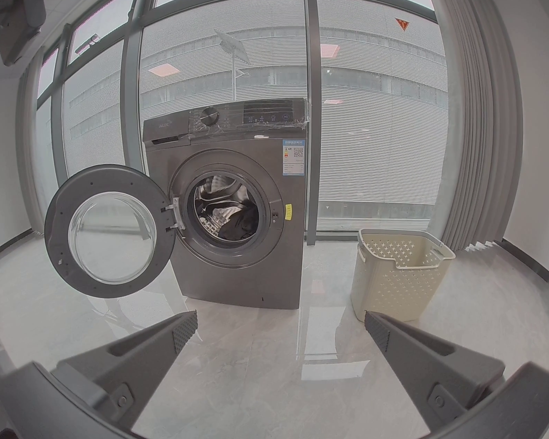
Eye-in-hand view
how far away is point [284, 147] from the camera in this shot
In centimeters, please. About 51.8cm from the camera.
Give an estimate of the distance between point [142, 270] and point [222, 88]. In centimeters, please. That's roughly 126.1cm.
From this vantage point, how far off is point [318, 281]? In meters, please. I'd say 0.954m.
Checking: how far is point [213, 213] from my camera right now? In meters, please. About 0.745m from the camera.
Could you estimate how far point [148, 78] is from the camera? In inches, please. Maybe 42.4in.
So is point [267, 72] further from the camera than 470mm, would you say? Yes.
